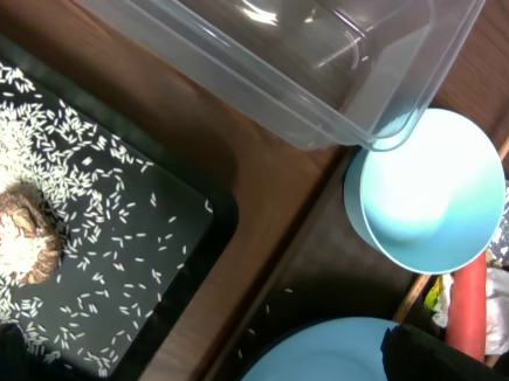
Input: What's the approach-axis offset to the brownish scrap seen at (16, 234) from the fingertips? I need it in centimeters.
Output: I'd say 14.3 cm.
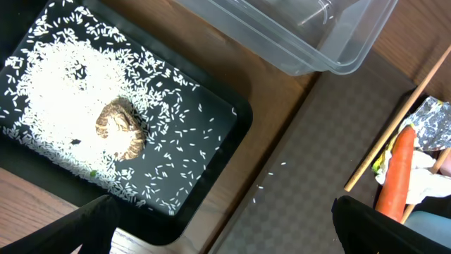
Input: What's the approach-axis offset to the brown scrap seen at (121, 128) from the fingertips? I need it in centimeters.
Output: I'd say 14.8 cm.
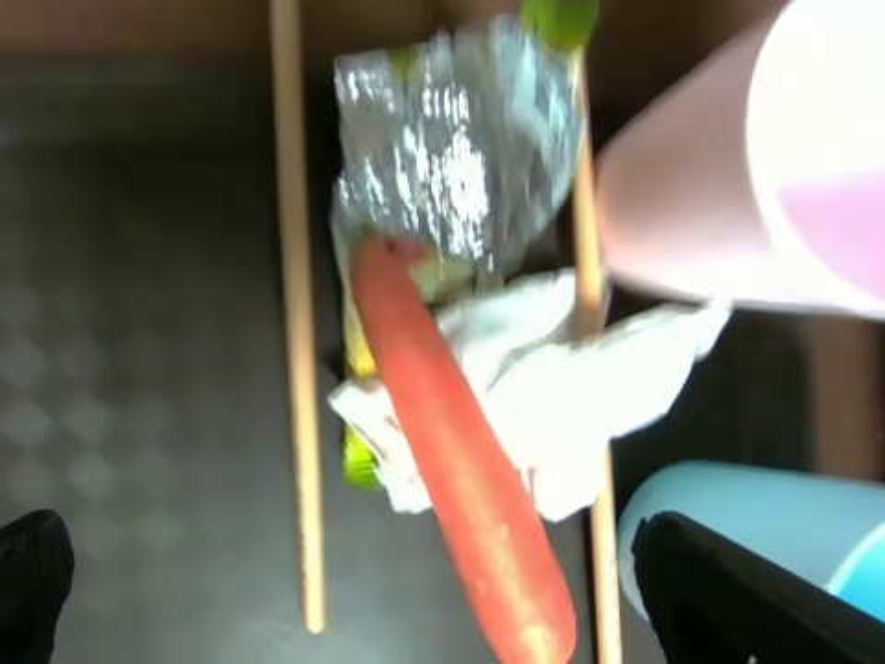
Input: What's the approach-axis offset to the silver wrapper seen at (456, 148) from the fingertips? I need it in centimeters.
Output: I'd say 11.0 cm.
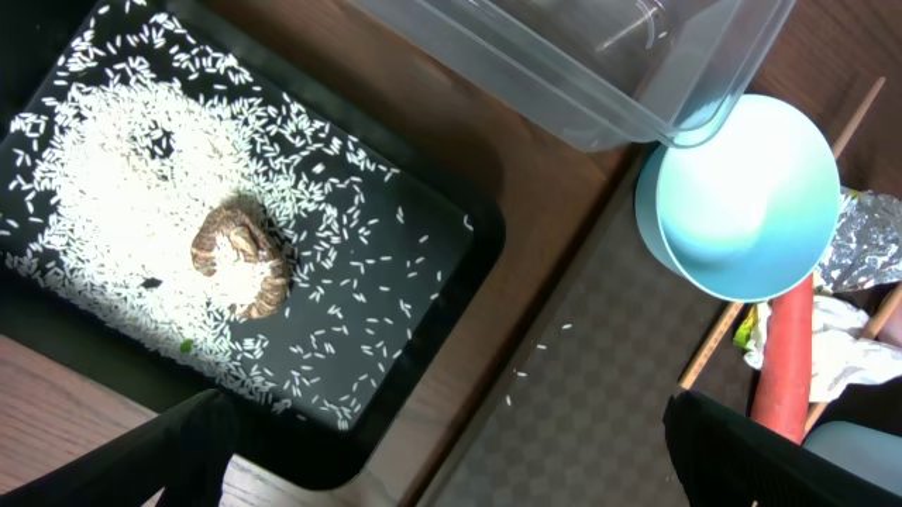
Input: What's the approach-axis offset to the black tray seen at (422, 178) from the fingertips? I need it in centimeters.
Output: I'd say 20.0 cm.
